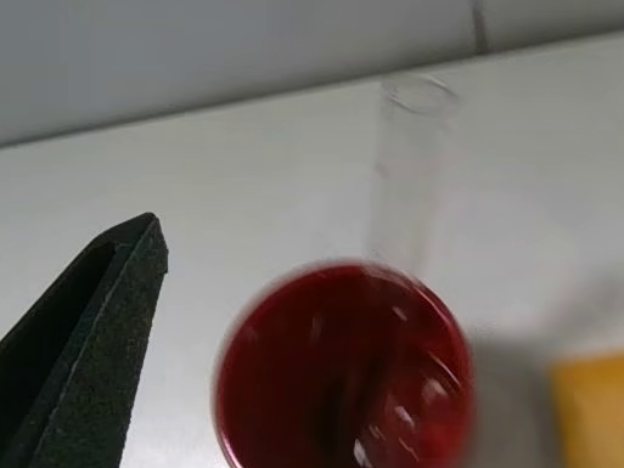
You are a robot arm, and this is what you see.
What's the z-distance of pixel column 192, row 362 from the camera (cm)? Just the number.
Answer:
36.2
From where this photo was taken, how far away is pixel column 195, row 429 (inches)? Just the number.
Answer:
13.7
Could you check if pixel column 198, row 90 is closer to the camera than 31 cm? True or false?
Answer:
false
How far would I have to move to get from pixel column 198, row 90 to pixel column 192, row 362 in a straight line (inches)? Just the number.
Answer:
5.5
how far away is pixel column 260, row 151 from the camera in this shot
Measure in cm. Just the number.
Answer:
39.8
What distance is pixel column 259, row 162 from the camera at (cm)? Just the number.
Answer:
39.6
